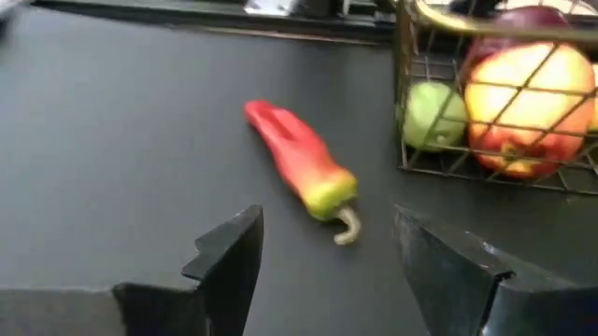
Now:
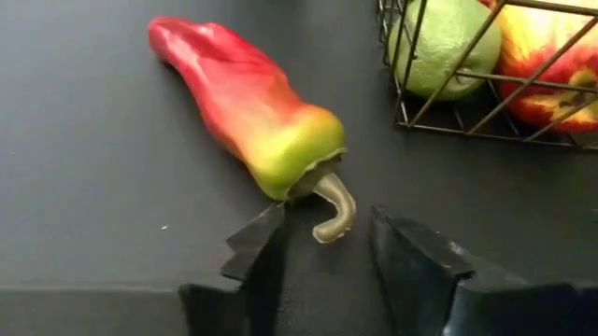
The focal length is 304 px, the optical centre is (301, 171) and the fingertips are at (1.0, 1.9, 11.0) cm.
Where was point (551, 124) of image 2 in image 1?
[500, 170]
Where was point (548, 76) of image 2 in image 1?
[488, 143]
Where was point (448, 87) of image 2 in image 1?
[430, 145]
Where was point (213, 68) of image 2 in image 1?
[284, 143]
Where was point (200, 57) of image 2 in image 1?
[277, 135]
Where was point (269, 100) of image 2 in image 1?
[316, 165]
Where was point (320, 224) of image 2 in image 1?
[338, 234]
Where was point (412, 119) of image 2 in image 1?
[408, 164]
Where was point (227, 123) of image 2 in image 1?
[292, 176]
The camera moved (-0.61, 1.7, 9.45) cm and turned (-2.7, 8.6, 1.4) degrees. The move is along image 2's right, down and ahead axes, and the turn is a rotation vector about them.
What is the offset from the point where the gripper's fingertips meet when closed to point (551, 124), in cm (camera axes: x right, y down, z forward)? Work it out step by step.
Same point in image 1: (500, 170)
Lens distortion: small
With the camera's turn undone = (500, 170) rotated by (2.7, -8.6, -1.4) degrees = (440, 152)
Parallax in x = 440 - 551 = -111 px
Pixels from centre = 440 - 301 = 139 px
Depth = (focal length * move right - pixels from centre * move ahead) / parallax = (304 * (-0.61) - 139 * 9.45) / (-111) = (-185.44 - 1313.55) / (-111) = -1498.99 / (-111) = 13.5 cm
Right of the camera: about 11.3 cm
Down from the camera: about -2.1 cm
From the fingertips = (right, down, depth) - fingertips = (11.3, -2.1, 13.5) - (1.0, 1.9, 11.0) = (10.3, -4.0, 2.5) cm
Would the fingertips close on that exact spot? no
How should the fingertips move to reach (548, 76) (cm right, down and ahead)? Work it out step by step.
Same point in image 1: (488, 143)
Lens distortion: small
With the camera's turn undone = (488, 143) rotated by (2.7, -8.6, -1.4) degrees = (430, 127)
Parallax in x = 430 - 548 = -118 px
Pixels from centre = 430 - 301 = 129 px
Depth = (focal length * move right - pixels from centre * move ahead) / parallax = (304 * (-0.61) - 129 * 9.45) / (-118) = (-185.44 - 1219.05) / (-118) = -1404.49 / (-118) = 11.9 cm
Right of the camera: about 9.8 cm
Down from the camera: about -3.8 cm
From the fingertips = (right, down, depth) - fingertips = (9.8, -3.8, 11.9) - (1.0, 1.9, 11.0) = (8.8, -5.7, 0.9) cm
Would the fingertips close on that exact spot? no
